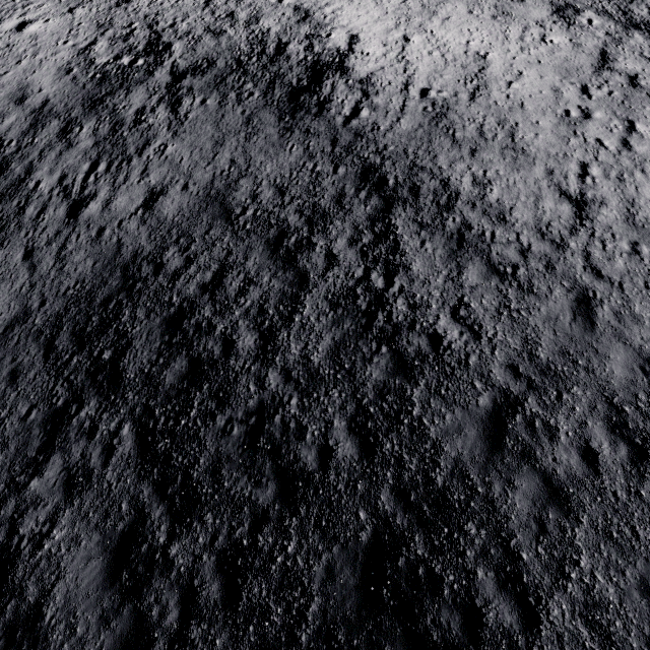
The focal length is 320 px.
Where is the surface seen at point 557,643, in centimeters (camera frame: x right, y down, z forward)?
(422, 579, 591)

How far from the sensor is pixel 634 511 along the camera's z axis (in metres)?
6.62

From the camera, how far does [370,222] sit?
35.9 feet

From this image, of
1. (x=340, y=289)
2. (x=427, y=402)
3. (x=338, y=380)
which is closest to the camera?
(x=427, y=402)

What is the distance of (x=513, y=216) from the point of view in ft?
34.5

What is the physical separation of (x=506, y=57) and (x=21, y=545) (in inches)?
1022

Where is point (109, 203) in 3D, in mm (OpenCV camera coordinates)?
(-8306, -4671, 12508)

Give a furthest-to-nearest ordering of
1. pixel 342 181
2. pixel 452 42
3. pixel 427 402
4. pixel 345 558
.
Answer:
1. pixel 452 42
2. pixel 342 181
3. pixel 427 402
4. pixel 345 558

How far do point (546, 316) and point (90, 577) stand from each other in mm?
13013

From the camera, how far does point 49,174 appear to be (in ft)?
44.2

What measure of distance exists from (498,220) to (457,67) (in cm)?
1019

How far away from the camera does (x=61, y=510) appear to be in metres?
8.24

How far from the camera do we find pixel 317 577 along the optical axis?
6879mm

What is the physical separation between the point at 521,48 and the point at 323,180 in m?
13.8

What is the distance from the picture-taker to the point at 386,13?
18.9m

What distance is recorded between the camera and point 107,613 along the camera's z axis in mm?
7180

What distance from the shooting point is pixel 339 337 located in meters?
9.16

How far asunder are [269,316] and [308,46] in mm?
15963

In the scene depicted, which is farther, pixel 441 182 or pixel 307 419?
pixel 441 182

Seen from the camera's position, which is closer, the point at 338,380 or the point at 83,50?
the point at 338,380

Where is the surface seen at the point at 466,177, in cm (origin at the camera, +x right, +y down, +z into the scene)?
(503, -525, 1155)

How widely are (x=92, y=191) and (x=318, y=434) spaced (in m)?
13.0

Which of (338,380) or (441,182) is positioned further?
(441,182)
